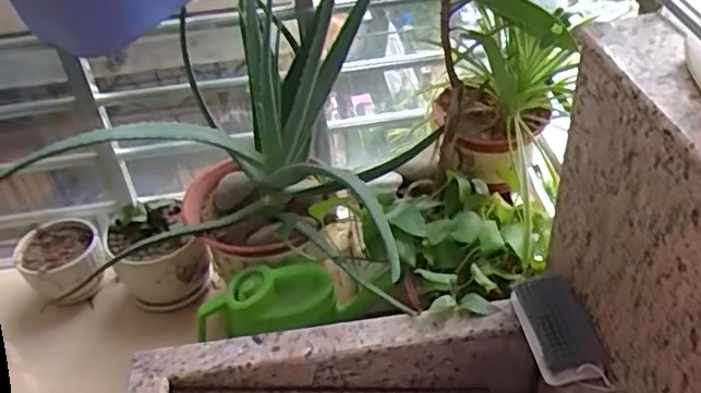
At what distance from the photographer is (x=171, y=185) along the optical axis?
124.3 cm

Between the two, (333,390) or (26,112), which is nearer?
(333,390)

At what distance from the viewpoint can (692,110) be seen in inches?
20.77

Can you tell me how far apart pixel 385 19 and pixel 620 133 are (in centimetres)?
55.0

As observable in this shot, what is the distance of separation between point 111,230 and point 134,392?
441 mm

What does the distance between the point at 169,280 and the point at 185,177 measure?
221mm

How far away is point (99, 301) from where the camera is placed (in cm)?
121.7

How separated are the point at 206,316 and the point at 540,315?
1.611ft

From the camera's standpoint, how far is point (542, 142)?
1.026 metres

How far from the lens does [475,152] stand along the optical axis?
3.387 feet

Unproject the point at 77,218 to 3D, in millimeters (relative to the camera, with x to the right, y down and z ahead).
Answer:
(-507, 41, 1210)

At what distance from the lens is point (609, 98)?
0.619 m

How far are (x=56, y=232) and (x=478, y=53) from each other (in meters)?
0.819

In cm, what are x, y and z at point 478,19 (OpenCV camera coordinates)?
(19.9, -27.7, 100.9)

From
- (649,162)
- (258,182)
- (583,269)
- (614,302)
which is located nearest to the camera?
(649,162)

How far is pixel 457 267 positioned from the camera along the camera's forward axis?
89.9 centimetres

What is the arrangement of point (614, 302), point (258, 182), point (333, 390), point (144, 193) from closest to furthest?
point (614, 302) → point (333, 390) → point (258, 182) → point (144, 193)

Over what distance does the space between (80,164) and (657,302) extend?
969 millimetres

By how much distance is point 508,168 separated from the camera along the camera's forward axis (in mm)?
1038

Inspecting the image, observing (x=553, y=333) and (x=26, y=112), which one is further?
(x=26, y=112)

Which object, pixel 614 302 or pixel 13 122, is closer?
pixel 614 302

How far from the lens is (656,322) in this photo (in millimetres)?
590

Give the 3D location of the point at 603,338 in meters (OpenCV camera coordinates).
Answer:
(0.277, 0.155, 0.709)
